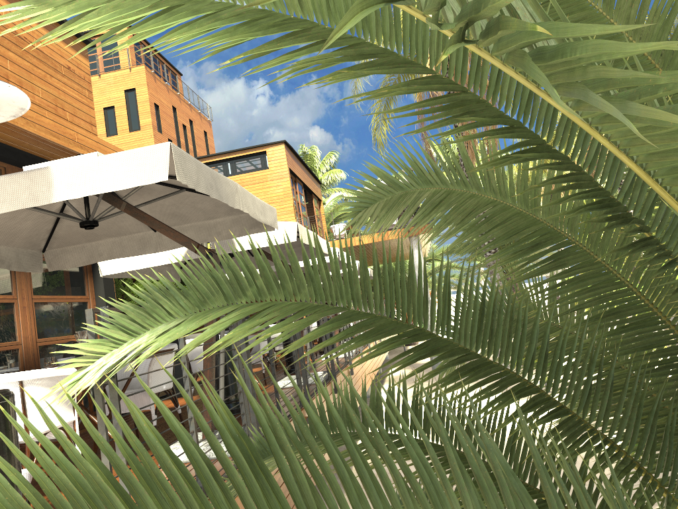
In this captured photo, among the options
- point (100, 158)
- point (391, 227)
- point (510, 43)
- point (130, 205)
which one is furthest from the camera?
point (391, 227)

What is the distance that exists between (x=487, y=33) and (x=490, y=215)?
1960 millimetres

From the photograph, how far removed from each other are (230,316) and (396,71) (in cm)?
91

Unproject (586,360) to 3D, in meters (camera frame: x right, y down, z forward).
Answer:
(0.70, 0.33, 1.65)

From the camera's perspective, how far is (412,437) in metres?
1.05

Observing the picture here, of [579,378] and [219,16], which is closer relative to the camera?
[219,16]

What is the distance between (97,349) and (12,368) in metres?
4.16

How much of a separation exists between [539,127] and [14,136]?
18.4ft

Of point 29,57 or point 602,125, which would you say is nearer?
point 602,125

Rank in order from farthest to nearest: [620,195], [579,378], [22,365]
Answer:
[22,365] > [579,378] > [620,195]

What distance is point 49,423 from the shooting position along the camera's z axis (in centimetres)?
90

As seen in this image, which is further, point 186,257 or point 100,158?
point 186,257

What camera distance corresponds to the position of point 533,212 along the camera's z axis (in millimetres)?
2266

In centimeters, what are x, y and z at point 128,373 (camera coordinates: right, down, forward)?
(-188, 116, 523)

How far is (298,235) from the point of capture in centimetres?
842

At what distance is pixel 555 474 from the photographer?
112 centimetres

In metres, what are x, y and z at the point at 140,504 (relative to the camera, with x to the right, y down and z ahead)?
(-0.29, 0.38, 0.85)

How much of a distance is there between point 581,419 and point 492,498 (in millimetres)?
678

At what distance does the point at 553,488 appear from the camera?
42.3 inches

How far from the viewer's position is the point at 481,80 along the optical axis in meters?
1.44

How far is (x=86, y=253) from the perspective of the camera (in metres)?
5.74

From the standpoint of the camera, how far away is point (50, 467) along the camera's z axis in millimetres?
864

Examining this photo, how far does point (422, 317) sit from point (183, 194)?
3771 mm
